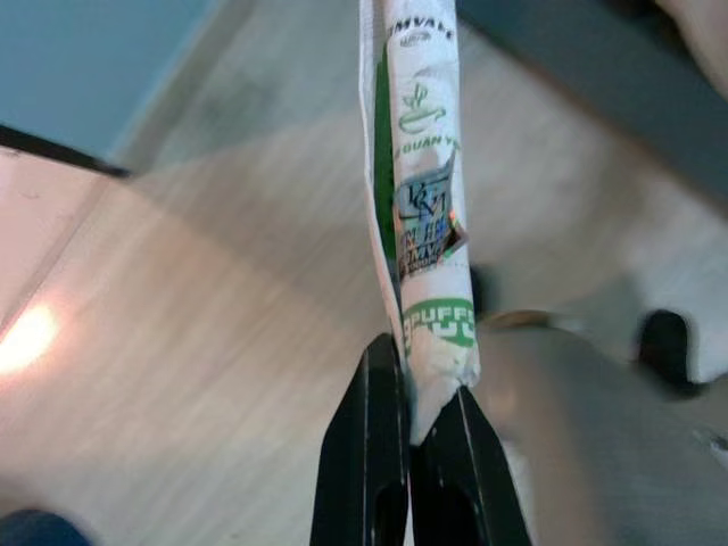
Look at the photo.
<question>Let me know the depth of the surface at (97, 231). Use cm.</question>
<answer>about 68.2 centimeters</answer>
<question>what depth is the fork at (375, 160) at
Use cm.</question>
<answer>not in frame</answer>
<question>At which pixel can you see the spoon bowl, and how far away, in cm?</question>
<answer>not in the image</answer>
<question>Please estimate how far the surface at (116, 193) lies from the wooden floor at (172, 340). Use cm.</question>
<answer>about 22.9 centimeters</answer>
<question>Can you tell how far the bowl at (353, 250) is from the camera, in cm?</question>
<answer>bowl not found</answer>
